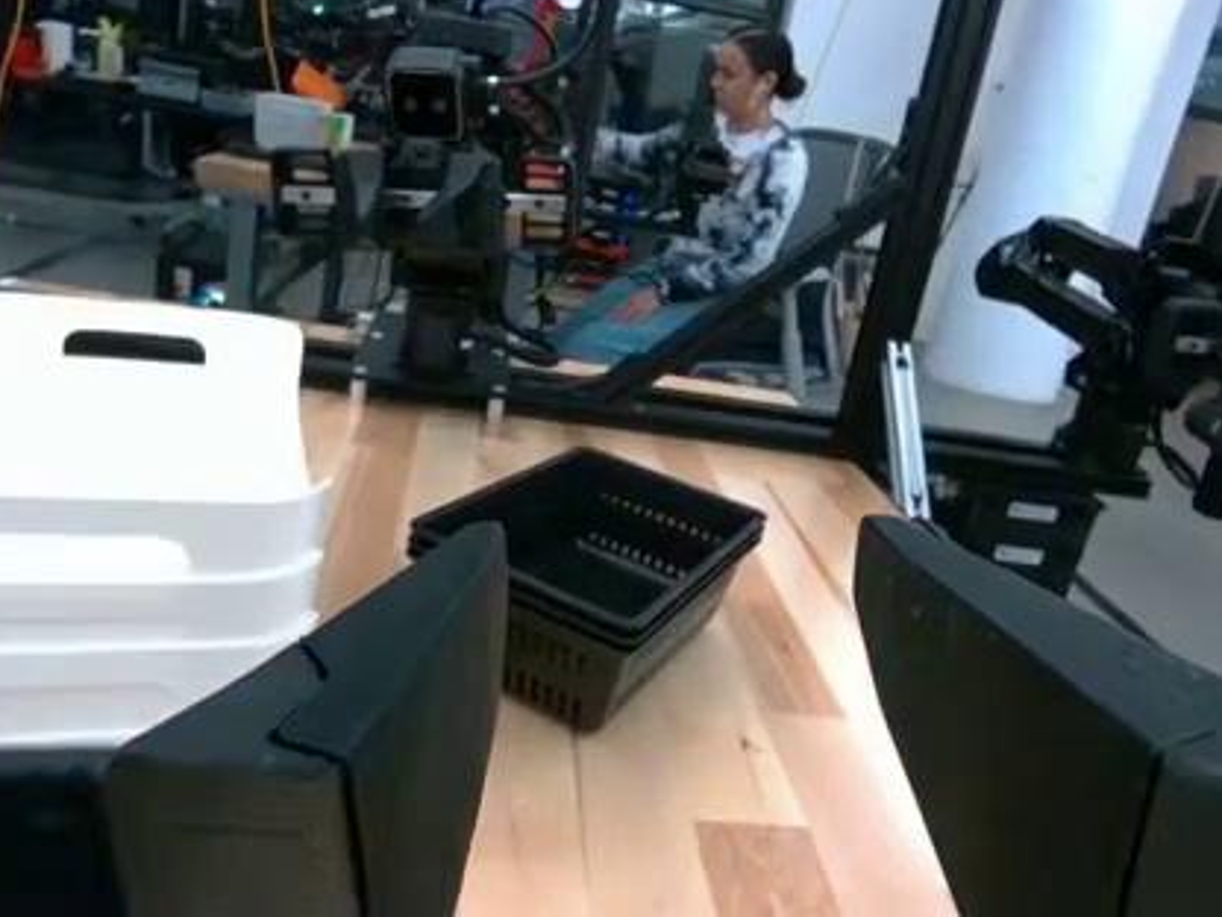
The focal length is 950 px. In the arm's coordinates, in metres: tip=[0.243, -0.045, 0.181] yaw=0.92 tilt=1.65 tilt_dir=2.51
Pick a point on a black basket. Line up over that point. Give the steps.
Black basket: at (630, 545)
Spot straight below the gripper: below the image
Gap right in the image ≈ 0.041 m
Gap up in the image ≈ 0.380 m
Image right, in the arm's axes = (cos(yaw), sin(yaw)) = (cos(0.92), sin(0.92)) = (0.606, 0.796)
Image up, in the arm's axes = (-sin(yaw), cos(yaw)) = (-0.796, 0.606)
Move = gap right × image right + gap up × image up = 0.041 × (0.606, 0.796) + 0.380 × (-0.796, 0.606) = (-0.278, 0.263) m
New position = tip + move = (0.243, -0.045) + (-0.278, 0.263) = (-0.035, 0.218) m
Length of the move = √((-0.278)² + 0.263²) = 0.383 m
Lined up to begin with (within 0.02 m)? 0.383 ≥ 0.02, so no
